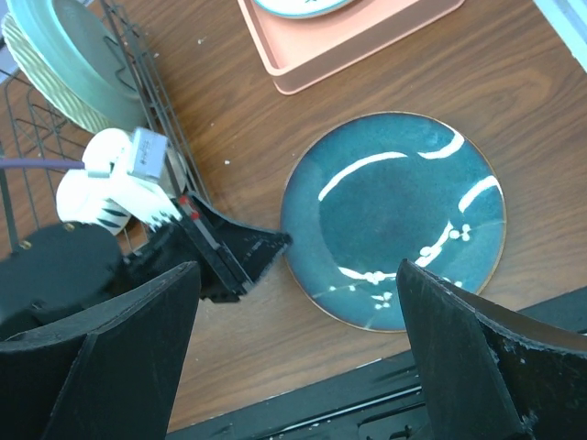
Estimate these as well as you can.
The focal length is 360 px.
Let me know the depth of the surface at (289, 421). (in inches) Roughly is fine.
16in.
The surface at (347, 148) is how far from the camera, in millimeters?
388mm.
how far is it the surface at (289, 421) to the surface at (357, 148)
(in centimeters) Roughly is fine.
31cm.
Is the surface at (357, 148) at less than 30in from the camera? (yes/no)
Yes.
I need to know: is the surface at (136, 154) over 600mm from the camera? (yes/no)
No.
